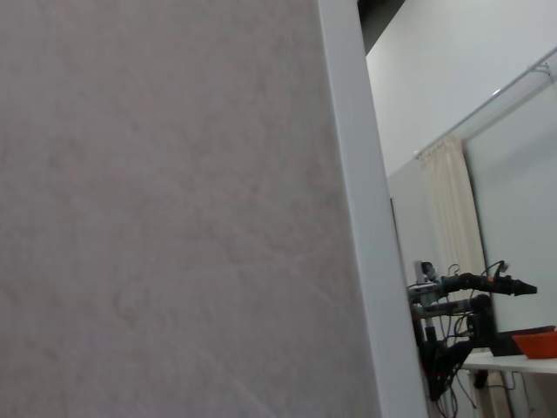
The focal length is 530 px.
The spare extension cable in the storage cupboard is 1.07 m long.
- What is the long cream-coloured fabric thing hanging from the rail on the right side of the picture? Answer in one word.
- Curtain
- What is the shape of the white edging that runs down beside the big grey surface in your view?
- A long, straight strip
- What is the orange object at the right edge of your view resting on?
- It is resting on a white table.
- What's the depth of the spot at pixel 473,280 in this frame?
- approx. 66.0 inches
- Estimate the real-world distance between the pale wall located at 157,219 and the spot at pixel 508,192.
- approx. 82.2 inches
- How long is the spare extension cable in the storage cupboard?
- 1.07 m
- the pale wall located at 157,219 further than 10 inches from cam
(yes/no)
- yes
